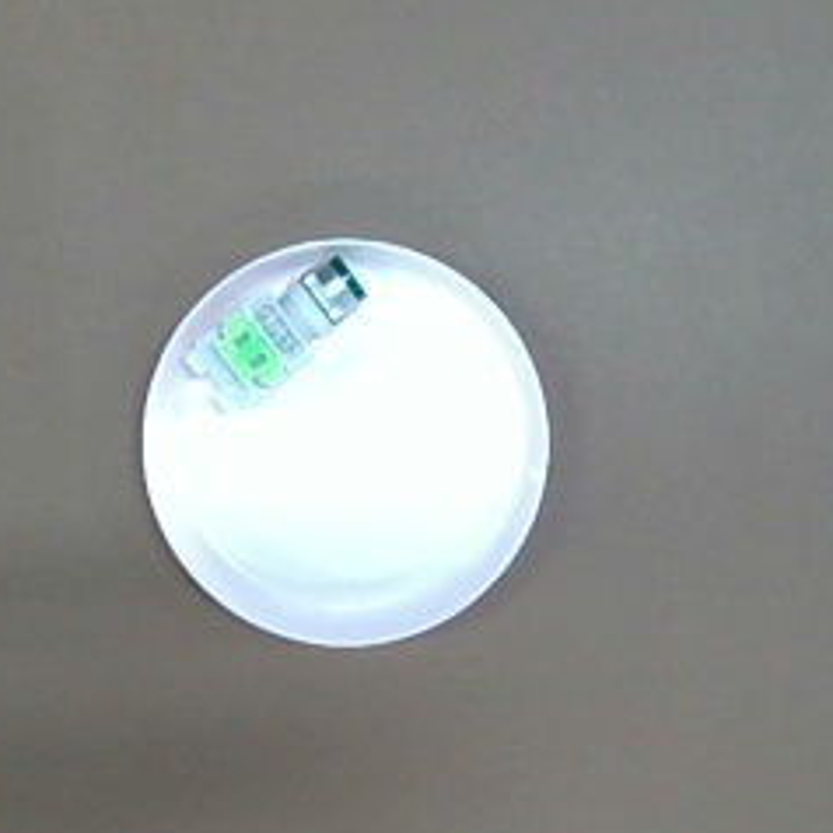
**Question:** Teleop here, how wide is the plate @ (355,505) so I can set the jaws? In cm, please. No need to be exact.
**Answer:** 18cm

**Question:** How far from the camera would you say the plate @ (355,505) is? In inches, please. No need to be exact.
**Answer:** 25in

